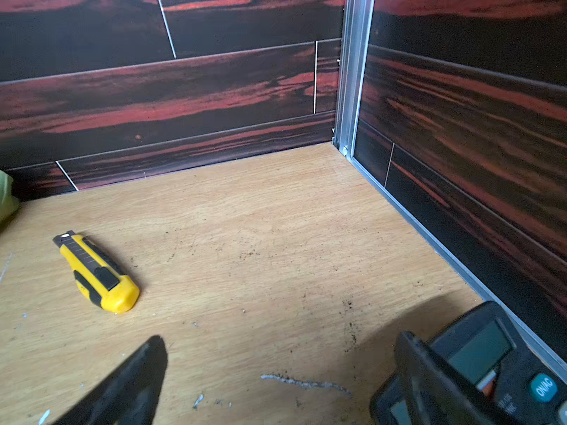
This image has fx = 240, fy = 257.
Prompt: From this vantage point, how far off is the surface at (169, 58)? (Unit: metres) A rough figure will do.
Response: Its depth is about 0.35 m.

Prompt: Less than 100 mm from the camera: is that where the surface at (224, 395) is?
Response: Nope.

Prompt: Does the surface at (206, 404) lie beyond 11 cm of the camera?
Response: Yep.

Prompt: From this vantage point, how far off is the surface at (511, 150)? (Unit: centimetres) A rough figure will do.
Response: It's 22 cm away.

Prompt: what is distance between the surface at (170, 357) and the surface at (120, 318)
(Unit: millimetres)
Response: Looks like 69 mm.

